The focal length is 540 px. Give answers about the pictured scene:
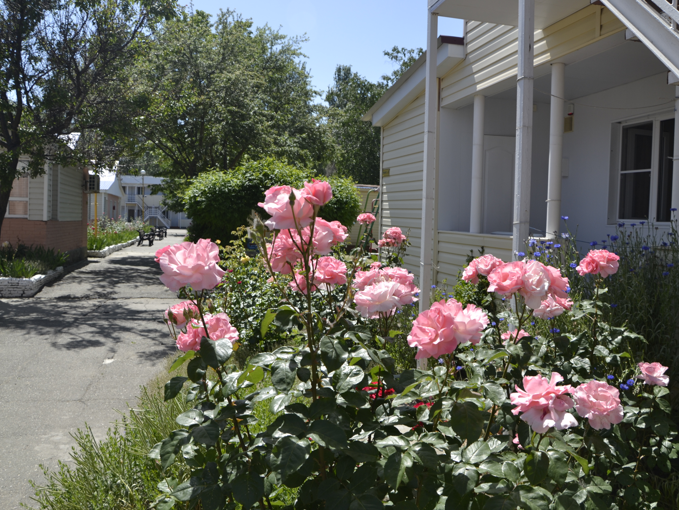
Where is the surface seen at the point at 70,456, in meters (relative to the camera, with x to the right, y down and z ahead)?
(-1.90, 1.42, 3.86)

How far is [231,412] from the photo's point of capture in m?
1.79

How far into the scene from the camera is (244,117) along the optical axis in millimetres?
19641

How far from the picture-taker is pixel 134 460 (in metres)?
3.14

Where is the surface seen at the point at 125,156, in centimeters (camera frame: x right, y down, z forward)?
(-805, -368, 2047)

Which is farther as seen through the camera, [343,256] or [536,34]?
[536,34]

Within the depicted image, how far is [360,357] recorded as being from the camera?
1.89 meters

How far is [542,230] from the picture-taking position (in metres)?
8.44

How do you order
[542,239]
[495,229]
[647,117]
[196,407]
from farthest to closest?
[495,229] > [647,117] > [542,239] > [196,407]

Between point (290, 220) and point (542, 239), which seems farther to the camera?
point (542, 239)

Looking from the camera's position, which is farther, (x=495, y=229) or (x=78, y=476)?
(x=495, y=229)

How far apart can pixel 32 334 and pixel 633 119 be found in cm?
879

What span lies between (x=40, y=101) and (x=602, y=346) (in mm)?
13228

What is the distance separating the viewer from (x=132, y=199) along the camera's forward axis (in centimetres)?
6296

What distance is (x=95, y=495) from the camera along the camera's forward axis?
9.36 feet

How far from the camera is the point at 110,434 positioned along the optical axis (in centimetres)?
418

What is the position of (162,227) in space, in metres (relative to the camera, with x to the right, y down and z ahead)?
(-12.53, -1.97, 38.56)

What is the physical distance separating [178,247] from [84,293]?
1139cm

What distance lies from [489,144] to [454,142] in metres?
0.55

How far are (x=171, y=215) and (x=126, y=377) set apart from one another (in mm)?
61517

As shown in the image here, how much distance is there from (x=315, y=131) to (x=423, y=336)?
23.4 metres

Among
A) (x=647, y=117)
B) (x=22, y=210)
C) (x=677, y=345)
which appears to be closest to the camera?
(x=677, y=345)

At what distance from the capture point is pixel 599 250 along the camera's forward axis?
2771 millimetres
